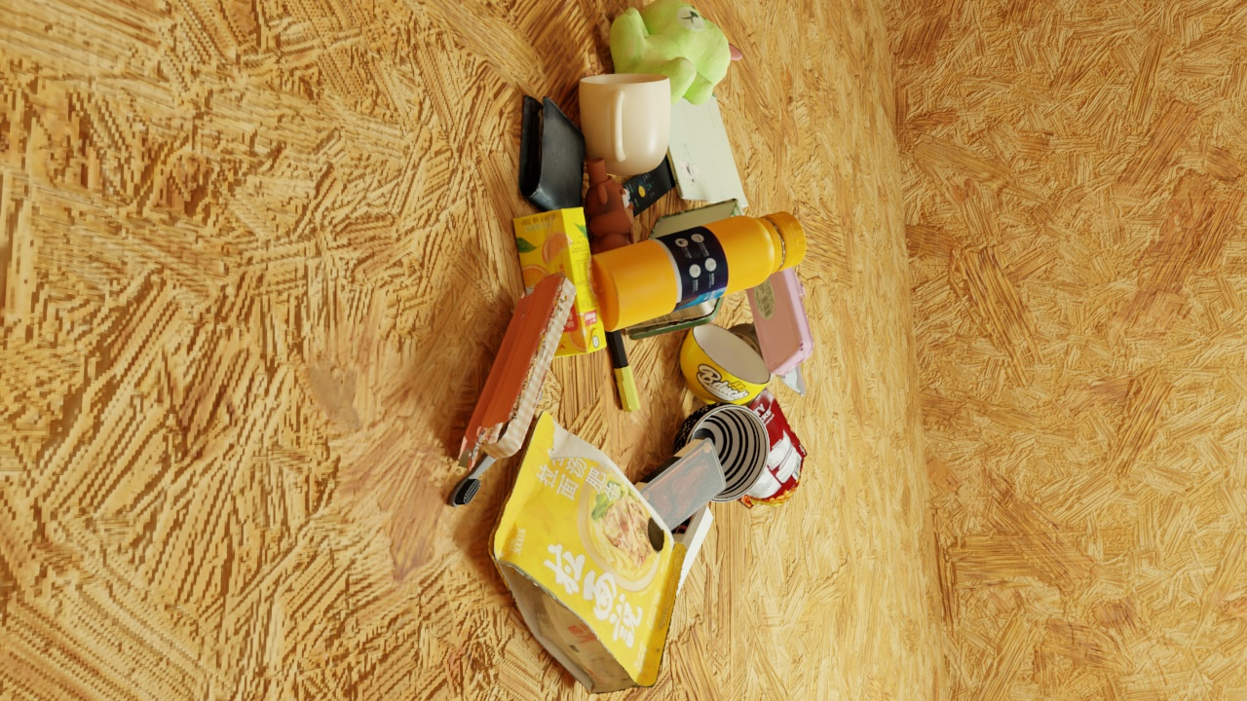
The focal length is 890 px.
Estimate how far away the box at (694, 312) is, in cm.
103.6
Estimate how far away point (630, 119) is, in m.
0.891
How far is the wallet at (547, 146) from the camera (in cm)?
88.3
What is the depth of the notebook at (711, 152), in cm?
123.1
